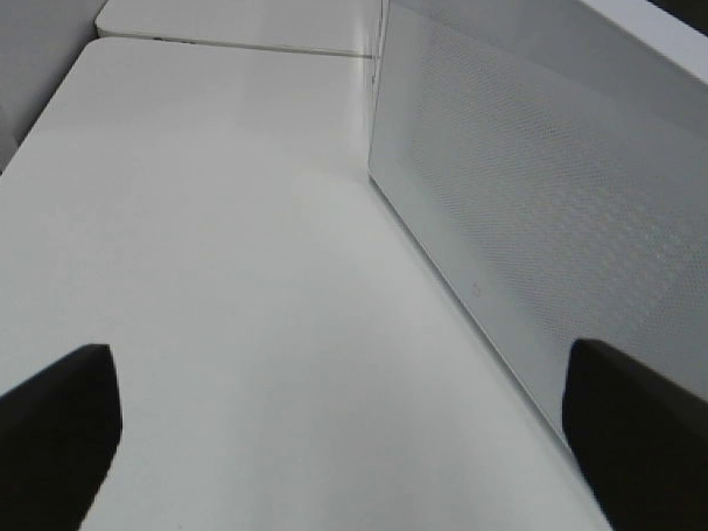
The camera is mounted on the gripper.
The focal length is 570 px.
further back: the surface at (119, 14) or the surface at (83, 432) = surface at (119, 14)
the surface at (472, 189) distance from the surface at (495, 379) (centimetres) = 13.8
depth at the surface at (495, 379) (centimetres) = 42.3
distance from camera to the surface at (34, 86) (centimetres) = 58.6
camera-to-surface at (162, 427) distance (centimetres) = 38.3
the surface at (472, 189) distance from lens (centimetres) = 39.8
